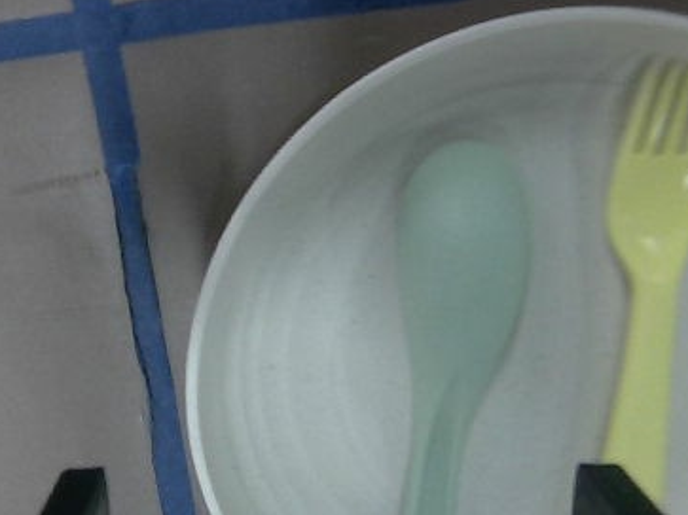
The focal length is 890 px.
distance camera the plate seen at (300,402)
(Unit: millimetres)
Looks like 253 mm.
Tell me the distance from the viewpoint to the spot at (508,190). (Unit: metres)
Depth: 0.247 m.
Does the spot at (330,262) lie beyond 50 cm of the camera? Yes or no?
No.
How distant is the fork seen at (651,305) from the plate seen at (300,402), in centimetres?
It's about 9.9 cm.
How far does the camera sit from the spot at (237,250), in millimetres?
It's about 222 mm away.
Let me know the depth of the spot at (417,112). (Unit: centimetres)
About 23.7 cm from the camera.
